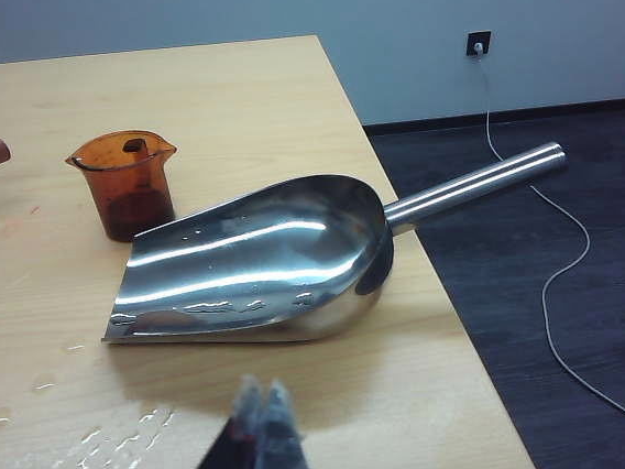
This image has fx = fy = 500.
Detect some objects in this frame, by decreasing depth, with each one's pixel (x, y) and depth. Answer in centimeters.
- black wall socket: [483, 36]; 191.8 cm
- brown plastic measuring cup: [123, 172]; 32.6 cm
- metal scoop: [304, 258]; 29.8 cm

